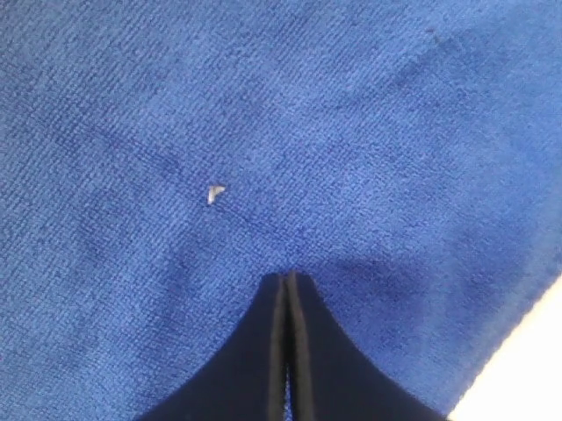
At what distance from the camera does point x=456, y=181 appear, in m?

0.128

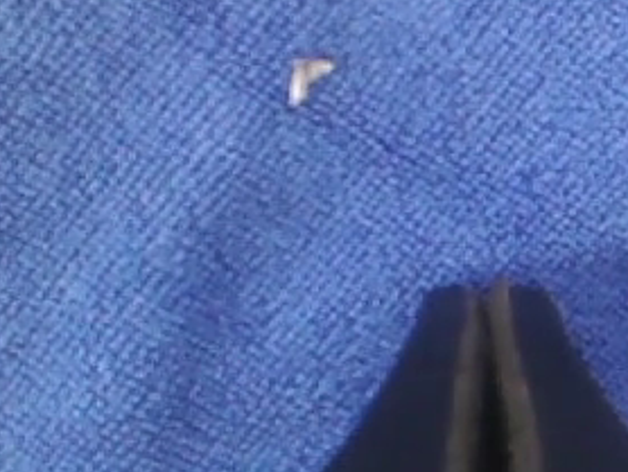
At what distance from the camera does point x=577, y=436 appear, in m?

0.087

